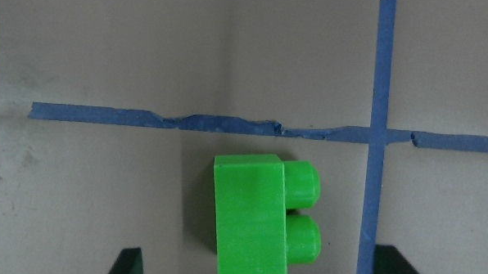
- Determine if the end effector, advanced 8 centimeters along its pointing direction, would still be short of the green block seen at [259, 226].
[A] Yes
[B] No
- [B]
